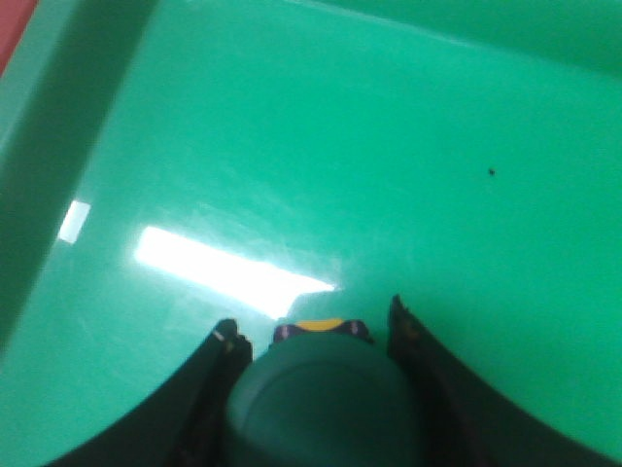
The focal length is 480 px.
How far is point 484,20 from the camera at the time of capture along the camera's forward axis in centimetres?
17.2

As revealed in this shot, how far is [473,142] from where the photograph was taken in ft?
0.581

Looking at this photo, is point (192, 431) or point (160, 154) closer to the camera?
point (192, 431)

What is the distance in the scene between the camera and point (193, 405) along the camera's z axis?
7.7 centimetres

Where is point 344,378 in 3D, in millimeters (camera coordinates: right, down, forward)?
(7, 30, 93)

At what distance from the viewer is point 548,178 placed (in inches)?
6.81

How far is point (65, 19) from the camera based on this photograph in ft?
0.541

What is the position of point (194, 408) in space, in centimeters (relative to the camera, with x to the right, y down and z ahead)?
(-1.8, 2.9, 7.6)

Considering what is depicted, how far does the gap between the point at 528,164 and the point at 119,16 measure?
0.161m

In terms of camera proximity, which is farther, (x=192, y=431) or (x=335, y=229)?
(x=335, y=229)

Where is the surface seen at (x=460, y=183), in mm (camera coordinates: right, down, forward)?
(55, -14, 174)

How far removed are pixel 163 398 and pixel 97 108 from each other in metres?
0.137

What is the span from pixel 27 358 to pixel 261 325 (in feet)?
0.273

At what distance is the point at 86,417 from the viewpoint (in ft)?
0.543

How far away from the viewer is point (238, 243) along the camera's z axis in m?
0.176

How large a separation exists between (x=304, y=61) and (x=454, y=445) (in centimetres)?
15.4

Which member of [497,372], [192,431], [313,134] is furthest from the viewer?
[313,134]

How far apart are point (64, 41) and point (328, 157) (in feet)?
0.326

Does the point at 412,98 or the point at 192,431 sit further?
the point at 412,98

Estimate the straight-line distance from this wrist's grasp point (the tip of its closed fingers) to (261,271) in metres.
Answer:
0.062

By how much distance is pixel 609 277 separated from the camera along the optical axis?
165mm

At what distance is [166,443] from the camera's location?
6.7 cm

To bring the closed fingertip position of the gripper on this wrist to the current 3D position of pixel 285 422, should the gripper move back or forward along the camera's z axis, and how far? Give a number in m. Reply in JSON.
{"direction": "back", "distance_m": 0.027}

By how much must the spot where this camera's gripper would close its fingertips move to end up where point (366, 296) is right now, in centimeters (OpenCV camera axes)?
(1.8, -0.6, 5.3)

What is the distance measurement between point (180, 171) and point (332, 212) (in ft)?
0.197

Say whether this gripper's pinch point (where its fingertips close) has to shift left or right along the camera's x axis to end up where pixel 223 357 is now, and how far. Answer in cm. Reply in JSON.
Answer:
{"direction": "left", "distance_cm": 1.9}

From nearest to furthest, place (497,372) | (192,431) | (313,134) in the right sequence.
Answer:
(192,431), (497,372), (313,134)
